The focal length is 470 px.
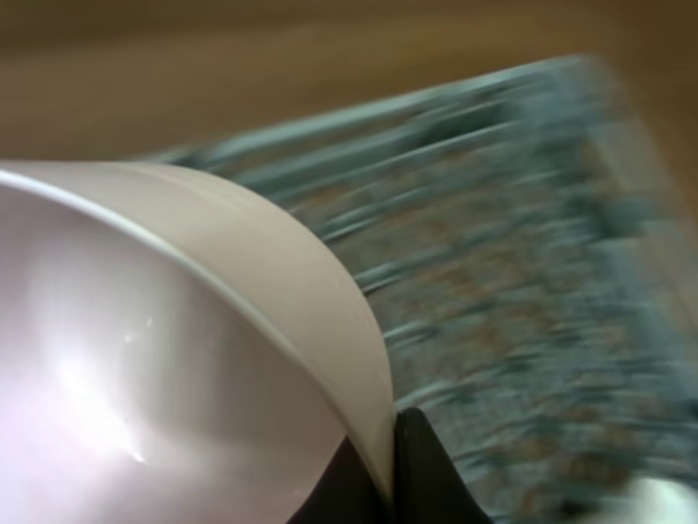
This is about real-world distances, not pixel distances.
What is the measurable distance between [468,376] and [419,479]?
1.127 feet

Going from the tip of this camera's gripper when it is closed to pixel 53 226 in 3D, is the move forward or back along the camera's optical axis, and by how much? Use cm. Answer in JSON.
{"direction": "forward", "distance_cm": 2.7}

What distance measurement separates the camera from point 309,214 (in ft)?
1.309

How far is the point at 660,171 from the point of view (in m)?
0.529

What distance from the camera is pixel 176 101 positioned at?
16.44 inches

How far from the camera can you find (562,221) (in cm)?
43.5

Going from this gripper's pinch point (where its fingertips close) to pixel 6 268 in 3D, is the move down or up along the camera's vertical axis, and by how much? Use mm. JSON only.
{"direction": "up", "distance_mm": 33}

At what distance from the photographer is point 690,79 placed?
50.8 cm

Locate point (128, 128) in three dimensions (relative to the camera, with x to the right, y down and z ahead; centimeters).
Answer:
(-18.0, -11.0, 40.3)

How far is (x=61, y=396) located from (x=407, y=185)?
34.2cm

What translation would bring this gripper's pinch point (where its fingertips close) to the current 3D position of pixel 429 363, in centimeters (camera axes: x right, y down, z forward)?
(5.9, 4.8, 29.0)

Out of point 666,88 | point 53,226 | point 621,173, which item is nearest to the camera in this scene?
point 53,226

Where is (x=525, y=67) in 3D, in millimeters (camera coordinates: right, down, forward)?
(180, -198, 465)

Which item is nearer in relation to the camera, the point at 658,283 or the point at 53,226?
the point at 53,226

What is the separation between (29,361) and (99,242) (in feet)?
0.108

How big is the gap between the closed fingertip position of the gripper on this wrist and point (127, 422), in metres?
0.069

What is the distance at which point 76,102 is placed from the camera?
40.0 cm

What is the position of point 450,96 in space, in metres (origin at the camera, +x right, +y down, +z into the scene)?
(0.100, -0.162, 0.456)

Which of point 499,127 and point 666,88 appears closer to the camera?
point 499,127

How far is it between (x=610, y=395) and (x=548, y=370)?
0.063 metres

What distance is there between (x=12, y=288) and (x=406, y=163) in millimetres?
350

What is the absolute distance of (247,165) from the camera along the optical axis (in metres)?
0.404

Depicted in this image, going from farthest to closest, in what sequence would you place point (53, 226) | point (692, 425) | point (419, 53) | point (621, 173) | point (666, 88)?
point (666, 88) > point (419, 53) > point (621, 173) > point (692, 425) > point (53, 226)

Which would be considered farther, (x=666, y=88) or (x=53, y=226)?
(x=666, y=88)

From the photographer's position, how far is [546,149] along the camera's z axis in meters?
0.446

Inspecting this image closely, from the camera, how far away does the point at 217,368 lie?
12.4 cm

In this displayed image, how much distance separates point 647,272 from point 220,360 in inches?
17.14
